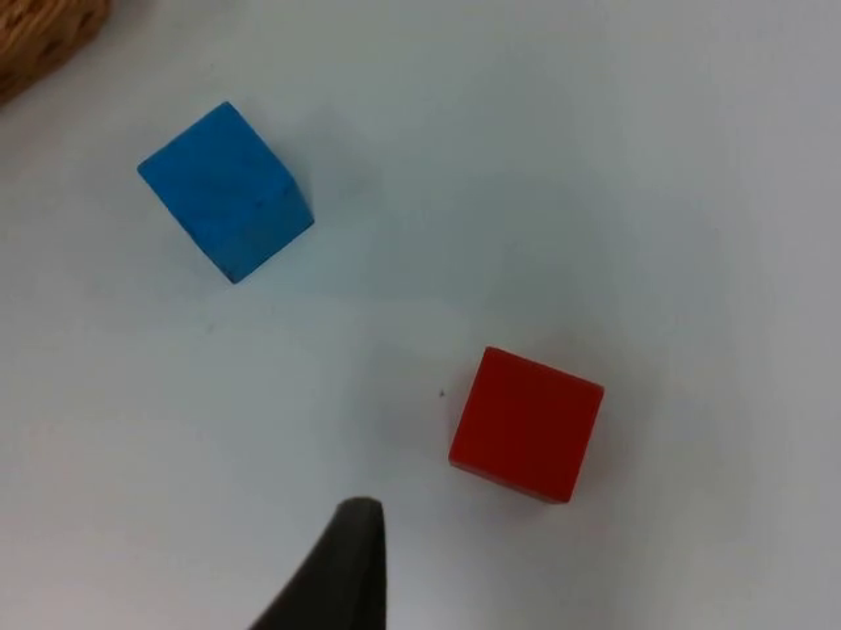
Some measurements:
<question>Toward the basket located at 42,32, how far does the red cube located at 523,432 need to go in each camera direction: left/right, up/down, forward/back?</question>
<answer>8.1 in left, 6.7 in up, 1.8 in forward</answer>
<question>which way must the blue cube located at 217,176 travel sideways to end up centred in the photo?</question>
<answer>right</answer>
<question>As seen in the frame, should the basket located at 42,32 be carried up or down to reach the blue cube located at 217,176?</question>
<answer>down</answer>
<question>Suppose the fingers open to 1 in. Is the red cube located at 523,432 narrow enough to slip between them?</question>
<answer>no</answer>
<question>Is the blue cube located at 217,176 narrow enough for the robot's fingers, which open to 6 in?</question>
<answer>yes</answer>
